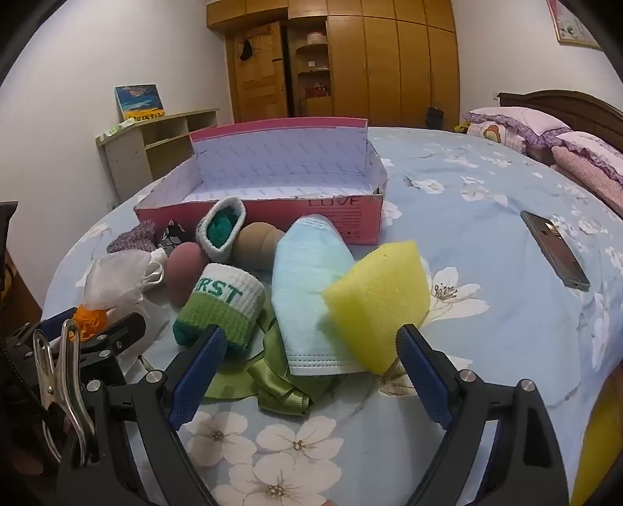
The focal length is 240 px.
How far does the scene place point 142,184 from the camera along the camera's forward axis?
3.761ft

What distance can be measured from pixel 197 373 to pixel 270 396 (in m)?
0.05

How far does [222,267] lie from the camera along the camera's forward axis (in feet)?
0.49

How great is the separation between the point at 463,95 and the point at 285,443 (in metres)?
3.41

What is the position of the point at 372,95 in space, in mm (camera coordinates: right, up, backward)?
(708, 1954, -2257)

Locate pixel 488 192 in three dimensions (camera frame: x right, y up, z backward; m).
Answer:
(0.304, 0.119, -0.316)

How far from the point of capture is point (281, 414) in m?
0.11

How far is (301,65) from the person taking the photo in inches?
96.37

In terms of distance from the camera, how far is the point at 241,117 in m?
2.96

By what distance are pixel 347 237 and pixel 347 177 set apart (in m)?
0.15

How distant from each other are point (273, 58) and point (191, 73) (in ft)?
3.74

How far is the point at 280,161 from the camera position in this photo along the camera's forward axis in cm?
33.7

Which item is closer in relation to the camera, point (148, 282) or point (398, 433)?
point (398, 433)

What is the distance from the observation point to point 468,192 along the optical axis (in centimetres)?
29.3

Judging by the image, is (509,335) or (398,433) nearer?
(398,433)

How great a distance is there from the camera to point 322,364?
11.1 centimetres
